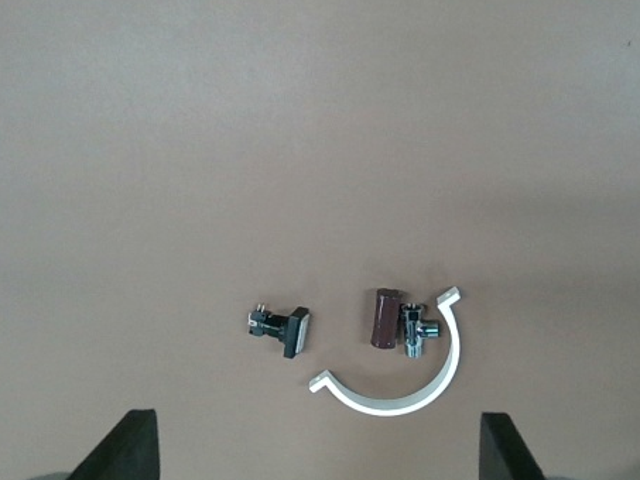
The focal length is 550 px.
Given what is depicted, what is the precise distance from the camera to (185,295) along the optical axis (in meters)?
0.63

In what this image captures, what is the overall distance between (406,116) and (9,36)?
0.42m

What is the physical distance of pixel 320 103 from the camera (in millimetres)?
570

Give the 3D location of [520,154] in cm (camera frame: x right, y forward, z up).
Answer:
(21.0, 56.1, 9.0)

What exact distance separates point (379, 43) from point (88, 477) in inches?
20.15

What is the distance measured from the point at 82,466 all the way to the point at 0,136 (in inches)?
23.31

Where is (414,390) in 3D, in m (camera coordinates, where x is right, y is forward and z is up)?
(0.109, 0.625, -0.173)

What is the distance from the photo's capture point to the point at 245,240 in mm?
609

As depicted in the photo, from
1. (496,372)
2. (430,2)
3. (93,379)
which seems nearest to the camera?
(430,2)

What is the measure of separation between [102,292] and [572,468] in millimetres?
585

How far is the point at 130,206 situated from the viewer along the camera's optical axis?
0.61m

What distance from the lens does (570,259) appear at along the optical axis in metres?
0.58

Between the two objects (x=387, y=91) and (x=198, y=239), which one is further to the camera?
(x=198, y=239)

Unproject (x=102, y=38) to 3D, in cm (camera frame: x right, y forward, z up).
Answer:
(-22.5, 57.8, 20.9)

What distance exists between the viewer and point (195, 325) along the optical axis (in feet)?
2.08

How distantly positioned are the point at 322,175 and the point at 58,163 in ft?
0.95

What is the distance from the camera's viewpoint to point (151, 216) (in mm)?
614

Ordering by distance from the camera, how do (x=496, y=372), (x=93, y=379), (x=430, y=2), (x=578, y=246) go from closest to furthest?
(x=430, y=2)
(x=578, y=246)
(x=496, y=372)
(x=93, y=379)

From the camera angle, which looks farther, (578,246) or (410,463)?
(410,463)

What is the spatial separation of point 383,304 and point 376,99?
8.50 inches

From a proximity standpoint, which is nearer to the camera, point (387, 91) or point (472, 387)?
point (387, 91)

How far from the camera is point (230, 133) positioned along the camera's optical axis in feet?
1.92

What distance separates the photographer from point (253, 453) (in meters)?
0.66
